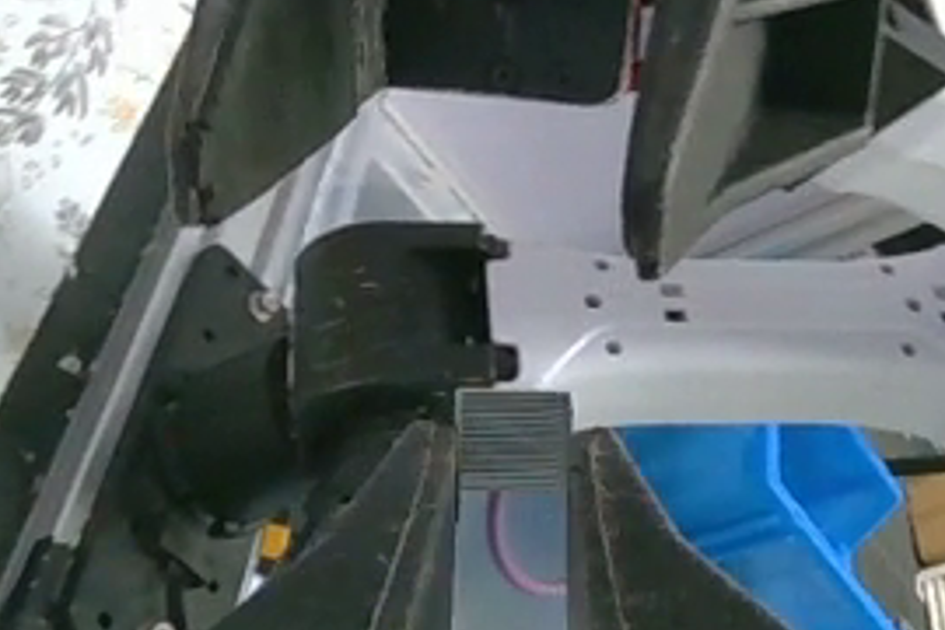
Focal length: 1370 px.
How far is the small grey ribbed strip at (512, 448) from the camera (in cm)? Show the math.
True size ≈ 1.0 cm
Opposite edges: (512, 393), (512, 488)
Size in pixels = 488 - 393 = 95 px
Distance from the camera = focal length × true size / size in pixels = 1370 × 1.0 / 95 = 14.4 cm
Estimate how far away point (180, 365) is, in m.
0.547
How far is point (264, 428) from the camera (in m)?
0.497
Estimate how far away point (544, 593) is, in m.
0.740
